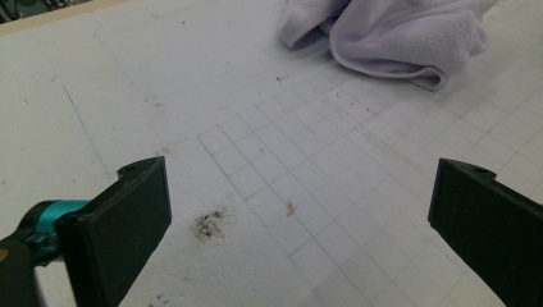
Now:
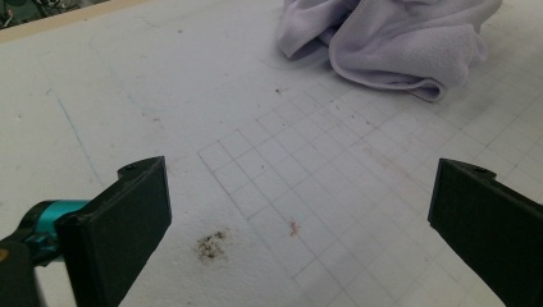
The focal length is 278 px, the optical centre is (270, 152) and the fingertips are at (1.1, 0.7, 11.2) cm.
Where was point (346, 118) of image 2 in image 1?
[346, 105]
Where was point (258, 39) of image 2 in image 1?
[259, 29]
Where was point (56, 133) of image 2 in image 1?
[60, 117]
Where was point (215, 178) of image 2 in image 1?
[214, 160]
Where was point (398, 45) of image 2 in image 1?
[399, 33]
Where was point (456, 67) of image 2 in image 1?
[457, 54]
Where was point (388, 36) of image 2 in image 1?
[389, 26]
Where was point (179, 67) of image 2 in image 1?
[182, 56]
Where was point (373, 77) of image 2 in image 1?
[373, 66]
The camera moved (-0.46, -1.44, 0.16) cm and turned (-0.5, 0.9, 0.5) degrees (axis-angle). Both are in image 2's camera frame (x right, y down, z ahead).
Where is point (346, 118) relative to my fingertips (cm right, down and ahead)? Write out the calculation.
Same point in image 1: (346, 105)
Lens distortion: small
Without the rotation = (346, 105) rotated by (0.5, -0.9, -0.5) degrees = (341, 102)
Parallax in y = 102 - 118 = -16 px
Pixels from centre = 102 - 152 = -50 px
Depth = (focal length * move down - pixels from centre * move ahead) / parallax = (278 * (-1.44) - (-50) * 0.16) / (-16) = (-400.32 - (-8)) / (-16) = -392.32 / (-16) = 24.5 cm
Right of the camera = (x - centre x) * depth / focal length = (346 - 270) * 24.5 / 278 = 6.7 cm
Down from the camera = (y - centre y) * depth / focal length = (118 - 152) * 24.5 / 278 = -3.0 cm
Offset = (right, down, depth) - fingertips = (6.7, -3.0, 24.5) - (1.1, 0.7, 11.2) = (5.6, -3.7, 13.3) cm
If I closed now, would that point be between the fingertips? no
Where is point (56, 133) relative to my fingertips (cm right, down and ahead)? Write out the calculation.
Same point in image 1: (60, 117)
Lens distortion: small
Without the rotation = (60, 117) rotated by (0.5, -0.9, -0.5) degrees = (53, 116)
Parallax in y = 116 - 133 = -17 px
Pixels from centre = 116 - 152 = -36 px
Depth = (focal length * move down - pixels from centre * move ahead) / parallax = (278 * (-1.44) - (-36) * 0.16) / (-17) = (-400.32 - (-5.76)) / (-17) = -394.56 / (-17) = 23.2 cm
Right of the camera = (x - centre x) * depth / focal length = (56 - 270) * 23.2 / 278 = -17.9 cm
Down from the camera = (y - centre y) * depth / focal length = (133 - 152) * 23.2 / 278 = -1.6 cm
Offset = (right, down, depth) - fingertips = (-17.9, -1.6, 23.2) - (1.1, 0.7, 11.2) = (-19.0, -2.3, 12.0) cm
If I closed now, would that point be between the fingertips? no
